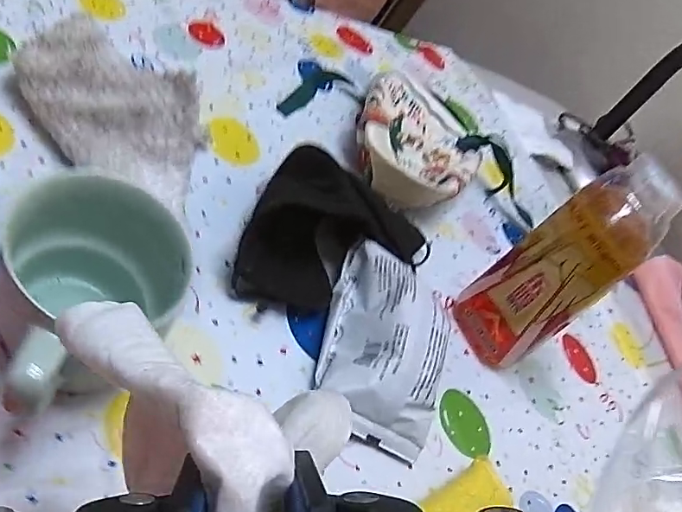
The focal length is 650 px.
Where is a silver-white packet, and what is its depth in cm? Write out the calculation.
Pixel: (384, 335)
Opposite edges: (323, 337), (443, 366)
Size in pixels = sqrt((443 - 323)^2 + (366 - 337)^2) = 123 px
Physical size ≈ 7.4 cm
Distance from the camera = focal length * physical size / size in pixels = 650 * 7.4 / 123 = 39.1 cm
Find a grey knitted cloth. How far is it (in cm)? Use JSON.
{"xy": [107, 101], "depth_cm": 37.3}
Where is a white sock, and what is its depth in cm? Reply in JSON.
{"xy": [228, 430], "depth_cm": 12.8}
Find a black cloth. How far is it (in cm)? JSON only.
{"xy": [308, 229], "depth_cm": 40.5}
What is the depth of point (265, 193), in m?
0.420
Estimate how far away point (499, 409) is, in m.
0.436
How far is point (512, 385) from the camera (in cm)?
45.7
